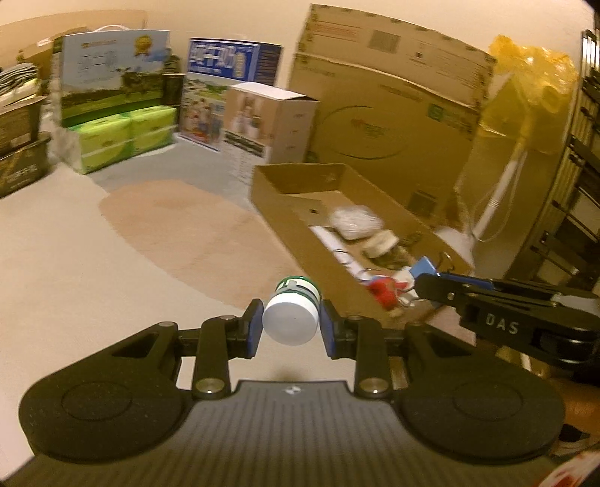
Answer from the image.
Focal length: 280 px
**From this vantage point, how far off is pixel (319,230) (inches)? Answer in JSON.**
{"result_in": 16.9}

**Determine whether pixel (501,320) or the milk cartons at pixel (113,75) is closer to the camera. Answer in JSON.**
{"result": "pixel (501,320)"}

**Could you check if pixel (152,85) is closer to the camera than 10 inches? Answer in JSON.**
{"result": false}

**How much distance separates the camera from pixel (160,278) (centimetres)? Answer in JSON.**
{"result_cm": 31.0}

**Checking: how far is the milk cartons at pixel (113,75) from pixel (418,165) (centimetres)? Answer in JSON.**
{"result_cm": 66.8}

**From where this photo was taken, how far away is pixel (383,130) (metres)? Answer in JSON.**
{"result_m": 0.493}

